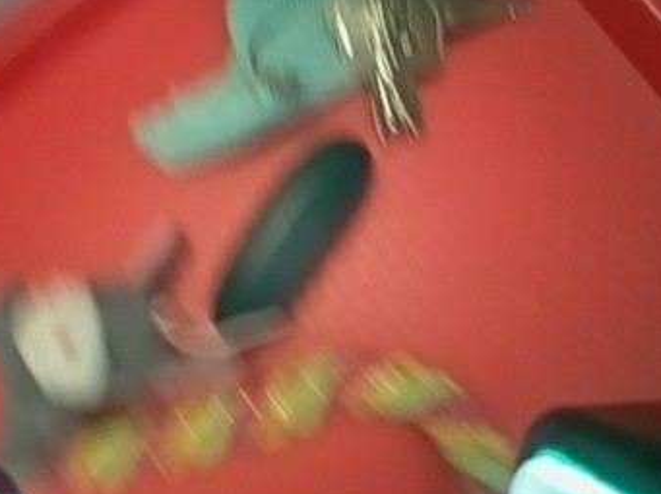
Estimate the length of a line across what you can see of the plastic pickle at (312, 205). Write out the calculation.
Real size ≈ 7.0 cm
Edges: (237, 319), (356, 140)
Size in the image = √((356 − 237)² + (319 − 140)²) = 215 px
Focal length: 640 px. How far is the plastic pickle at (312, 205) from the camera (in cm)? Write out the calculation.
Depth = focal length × real size ÷ size in the image = 640 × 7.0 ÷ 215 = 20.8 cm
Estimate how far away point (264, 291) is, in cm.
20.8
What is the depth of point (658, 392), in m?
0.202
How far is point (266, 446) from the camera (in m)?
0.214
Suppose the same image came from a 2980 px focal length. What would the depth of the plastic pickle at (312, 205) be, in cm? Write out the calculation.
Depth = focal length × real size ÷ size in the image = 2980 × 7.0 ÷ 215 = 97.0 cm
